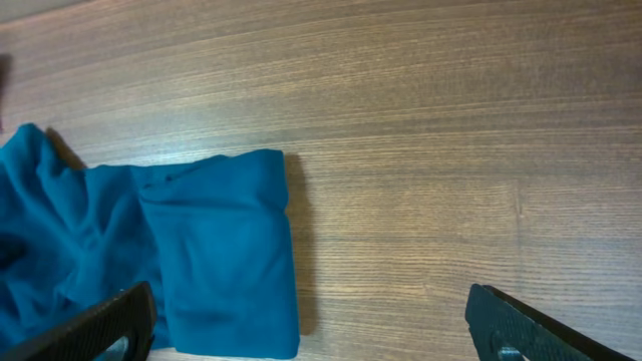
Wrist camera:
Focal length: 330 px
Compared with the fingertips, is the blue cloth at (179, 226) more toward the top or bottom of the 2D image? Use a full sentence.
The blue cloth at (179, 226) is nearer the top of the 2D image than the fingertips.
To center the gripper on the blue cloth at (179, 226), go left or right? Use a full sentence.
With respect to the fingers, the blue cloth is located on the left.
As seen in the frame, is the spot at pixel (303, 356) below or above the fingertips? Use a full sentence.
In the frame, the spot at pixel (303, 356) is below the fingertips.
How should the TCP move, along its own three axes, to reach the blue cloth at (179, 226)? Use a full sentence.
The gripper should go 13.6 cm left, 10.1 cm down and 19.5 cm forward.
